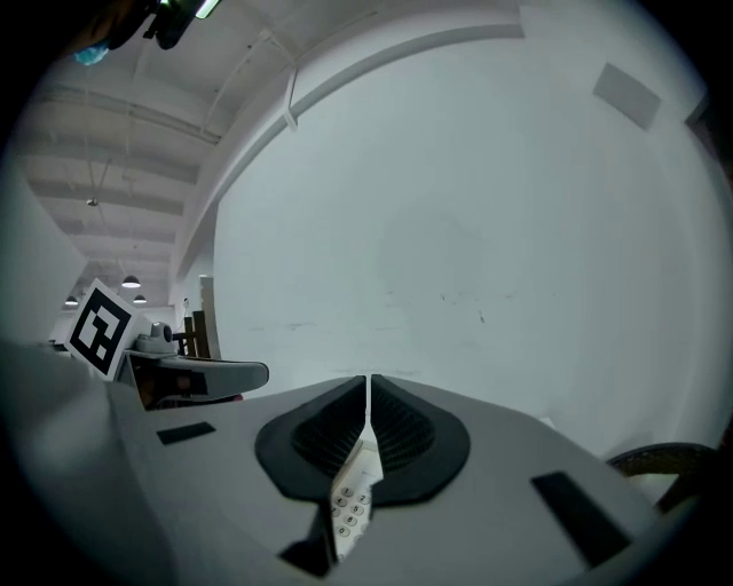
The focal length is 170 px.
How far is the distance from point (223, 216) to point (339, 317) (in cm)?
134.7

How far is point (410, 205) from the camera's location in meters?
0.413

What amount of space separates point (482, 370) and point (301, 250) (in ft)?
2.143

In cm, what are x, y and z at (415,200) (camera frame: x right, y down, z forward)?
(12.0, -23.6, 40.7)

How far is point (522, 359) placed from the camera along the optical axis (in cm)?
29.1

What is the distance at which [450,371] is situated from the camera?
0.364 m

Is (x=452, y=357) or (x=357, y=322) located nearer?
(x=452, y=357)

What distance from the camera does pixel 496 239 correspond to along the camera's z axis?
32.4 cm

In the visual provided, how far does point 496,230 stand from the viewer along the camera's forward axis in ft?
1.059

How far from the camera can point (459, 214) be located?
35.9cm

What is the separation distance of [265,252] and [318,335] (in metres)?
0.476

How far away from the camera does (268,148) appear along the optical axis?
784mm

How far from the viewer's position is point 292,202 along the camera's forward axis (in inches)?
24.66

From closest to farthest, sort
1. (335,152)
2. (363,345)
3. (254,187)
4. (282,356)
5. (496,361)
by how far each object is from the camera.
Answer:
(496,361) → (363,345) → (335,152) → (282,356) → (254,187)

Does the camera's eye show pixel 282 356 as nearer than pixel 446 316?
No

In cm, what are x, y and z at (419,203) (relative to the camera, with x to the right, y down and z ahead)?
(13.0, -22.8, 40.2)

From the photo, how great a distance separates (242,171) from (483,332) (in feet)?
5.406
